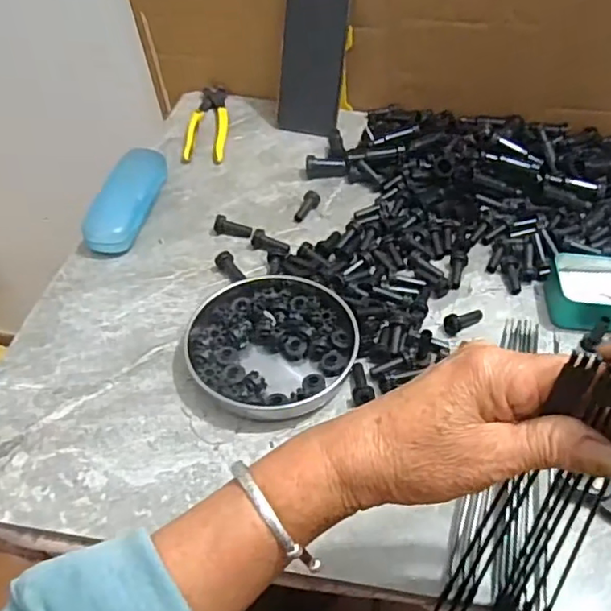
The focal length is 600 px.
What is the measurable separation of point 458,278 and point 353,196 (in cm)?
17.1

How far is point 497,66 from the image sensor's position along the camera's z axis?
2.493 feet

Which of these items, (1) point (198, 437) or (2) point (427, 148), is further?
(2) point (427, 148)

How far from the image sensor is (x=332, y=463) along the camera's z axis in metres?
0.26

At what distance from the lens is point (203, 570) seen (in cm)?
24.9

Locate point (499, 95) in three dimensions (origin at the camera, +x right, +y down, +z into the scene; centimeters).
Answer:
(25.9, -28.0, 78.7)

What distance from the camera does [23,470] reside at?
0.45 meters

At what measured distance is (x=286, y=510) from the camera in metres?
0.25

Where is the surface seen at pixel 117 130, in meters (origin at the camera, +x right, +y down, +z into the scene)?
(-0.502, -0.470, 1.676)

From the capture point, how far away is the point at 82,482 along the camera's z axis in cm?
44.5

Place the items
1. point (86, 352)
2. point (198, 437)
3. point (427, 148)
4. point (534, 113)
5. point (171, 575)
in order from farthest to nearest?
point (534, 113)
point (427, 148)
point (86, 352)
point (198, 437)
point (171, 575)

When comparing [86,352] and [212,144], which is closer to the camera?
[86,352]

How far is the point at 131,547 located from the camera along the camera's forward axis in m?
0.26

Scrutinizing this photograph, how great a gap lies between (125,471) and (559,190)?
1.722 ft

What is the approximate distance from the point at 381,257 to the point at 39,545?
376mm

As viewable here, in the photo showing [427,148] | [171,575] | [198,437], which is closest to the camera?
[171,575]

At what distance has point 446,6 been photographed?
707mm

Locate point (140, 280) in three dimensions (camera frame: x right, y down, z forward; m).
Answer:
(-0.157, -0.024, 0.591)

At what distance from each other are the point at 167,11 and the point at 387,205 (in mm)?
412

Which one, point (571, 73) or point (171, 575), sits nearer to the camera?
point (171, 575)

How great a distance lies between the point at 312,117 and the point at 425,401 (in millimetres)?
596

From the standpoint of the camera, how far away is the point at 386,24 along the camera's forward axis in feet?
2.40

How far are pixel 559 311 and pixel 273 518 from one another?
382mm
